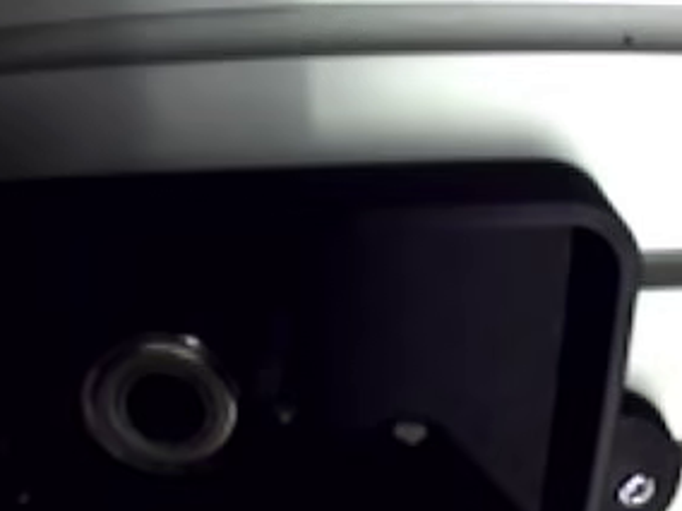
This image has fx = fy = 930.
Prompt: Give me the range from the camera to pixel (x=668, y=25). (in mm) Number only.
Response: 164

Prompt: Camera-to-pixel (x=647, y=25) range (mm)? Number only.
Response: 164

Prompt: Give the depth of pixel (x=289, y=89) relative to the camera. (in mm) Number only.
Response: 162

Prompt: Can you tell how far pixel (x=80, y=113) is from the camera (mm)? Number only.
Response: 163

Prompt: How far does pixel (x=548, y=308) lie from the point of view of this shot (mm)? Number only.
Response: 178

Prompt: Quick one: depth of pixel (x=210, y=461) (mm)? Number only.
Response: 178

